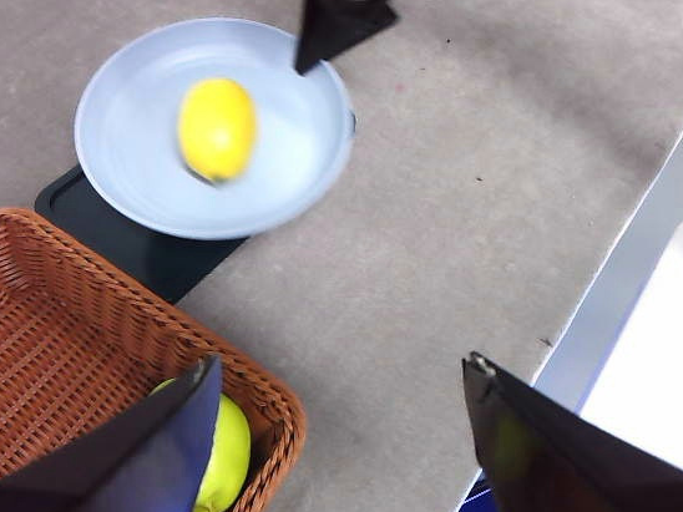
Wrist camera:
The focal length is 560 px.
Is the separation between the surface at (216, 29) and the camera under 30 in? Answer yes or no.
Answer:
Yes.
Find the distance between the surface at (99, 112) and the camera. Give it in inches. Just the number.
Answer:
19.6
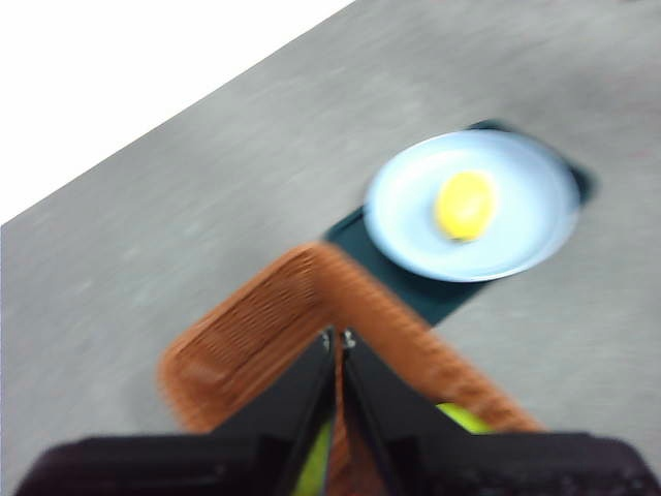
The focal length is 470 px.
Is the separation between the surface at (435, 368) and the camera under 20 in? Answer yes or no.
Answer:
Yes.
Find the distance between the surface at (572, 304) and the camera. Give it in inches. Just the number.
Answer:
18.4
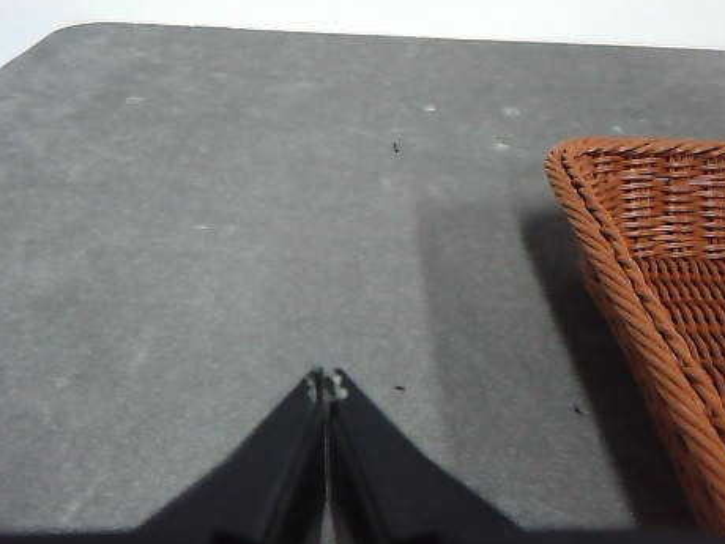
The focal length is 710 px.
Is the separation between the surface at (30, 349) and the camera under 7.1 in? Answer yes or no.
Answer:
No.
Find the distance between the surface at (705, 336) and the camera. Give it in inches. Just the number.
Answer:
13.1
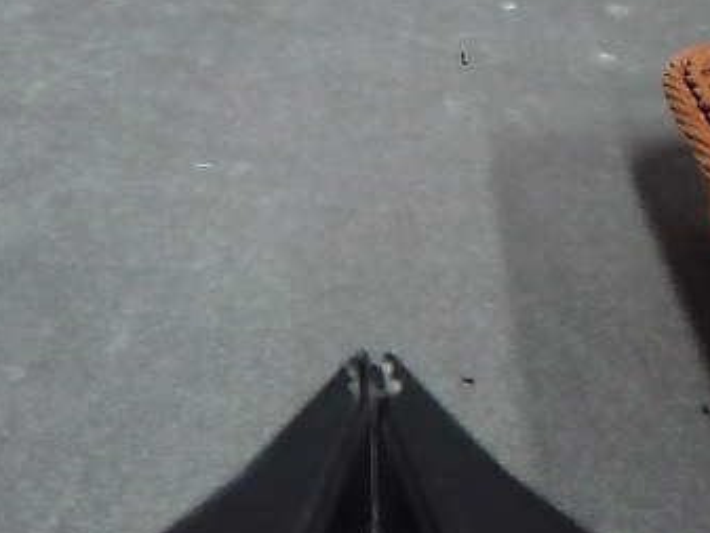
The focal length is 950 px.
Is the separation between the surface at (355, 517) and the camera under 2 in? Answer yes or no.
Answer:
No.
Find the distance between the surface at (504, 9) and the camera. Give it in inches. Just the number.
Answer:
21.9
